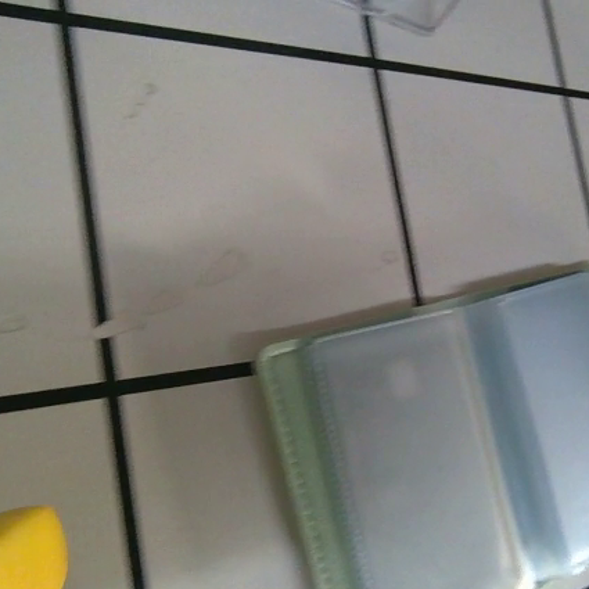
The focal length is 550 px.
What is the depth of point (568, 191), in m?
0.229
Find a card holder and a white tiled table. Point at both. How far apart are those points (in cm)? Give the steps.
Card holder: at (469, 471), depth ~ 17.1 cm
White tiled table: at (232, 180), depth ~ 16.0 cm
Difference in the image plane ~ 11.4 cm
Depth difference = 17.1 - 16.0 = 1.1 cm
Straight-line distance = sqrt(difference in the image plane**2 + depth difference**2) = sqrt(11.4**2 + 1.1**2) = 11.5 cm
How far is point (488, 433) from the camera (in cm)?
17.7
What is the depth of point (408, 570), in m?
0.158
